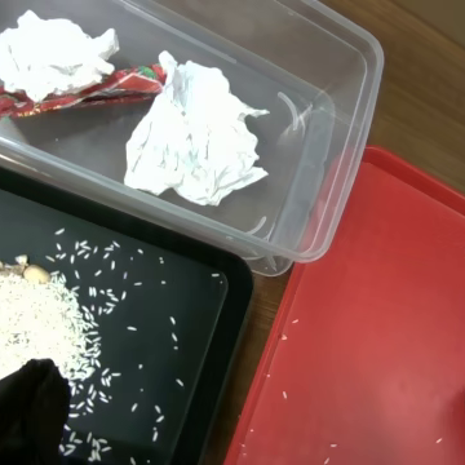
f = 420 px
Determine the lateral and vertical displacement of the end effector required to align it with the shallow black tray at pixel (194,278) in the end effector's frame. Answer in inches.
left by 2.4, then down by 4.5
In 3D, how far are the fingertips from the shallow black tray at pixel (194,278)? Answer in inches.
10.2
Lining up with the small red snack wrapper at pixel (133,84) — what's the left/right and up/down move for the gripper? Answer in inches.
left by 4.1, then up by 1.3
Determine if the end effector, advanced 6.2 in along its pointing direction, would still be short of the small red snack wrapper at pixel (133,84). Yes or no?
Yes.
